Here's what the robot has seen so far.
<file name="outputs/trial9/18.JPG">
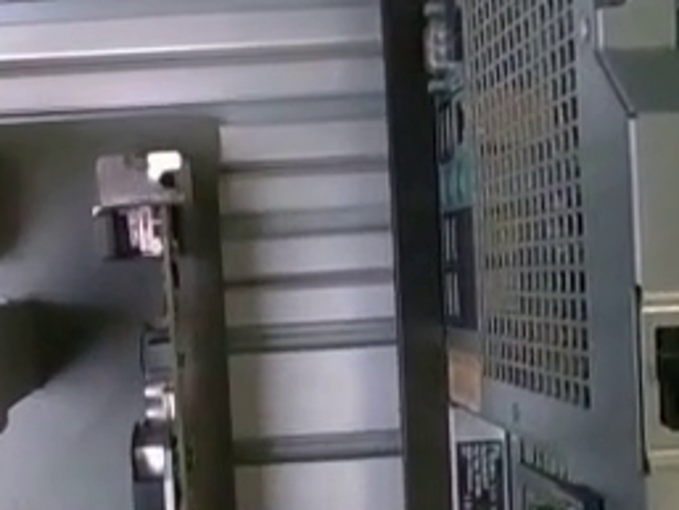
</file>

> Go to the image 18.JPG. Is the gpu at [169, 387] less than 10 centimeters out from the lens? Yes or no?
no
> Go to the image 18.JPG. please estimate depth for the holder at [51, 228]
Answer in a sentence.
As far as I can tell, the holder at [51, 228] is 34.7 centimeters from the camera.
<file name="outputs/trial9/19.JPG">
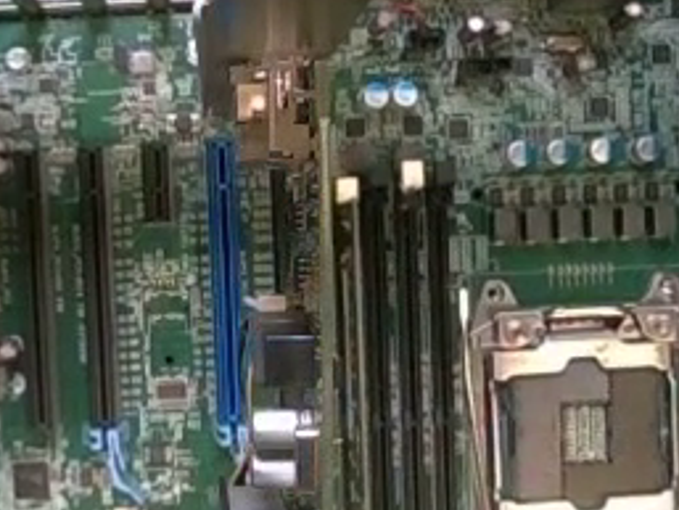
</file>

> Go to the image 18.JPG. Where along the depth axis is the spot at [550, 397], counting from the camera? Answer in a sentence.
Measured from the camera, the spot at [550, 397] is 25.3 centimeters away.
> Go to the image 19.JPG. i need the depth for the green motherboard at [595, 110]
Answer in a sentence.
Looking through the camera, the green motherboard at [595, 110] is about 35.0 centimeters away.
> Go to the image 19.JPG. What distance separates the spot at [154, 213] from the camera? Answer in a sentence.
The spot at [154, 213] appears at a camera distance of 33.0 centimeters.
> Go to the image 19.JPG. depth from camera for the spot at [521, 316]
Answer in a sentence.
The spot at [521, 316] is at a depth of 34.5 centimeters.
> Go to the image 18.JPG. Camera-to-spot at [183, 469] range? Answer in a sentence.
From the lens, the spot at [183, 469] is about 28.0 centimeters away.
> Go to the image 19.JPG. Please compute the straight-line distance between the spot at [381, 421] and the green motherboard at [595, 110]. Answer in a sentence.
The distance separating the spot at [381, 421] and the green motherboard at [595, 110] is roughly 12.1 centimeters.
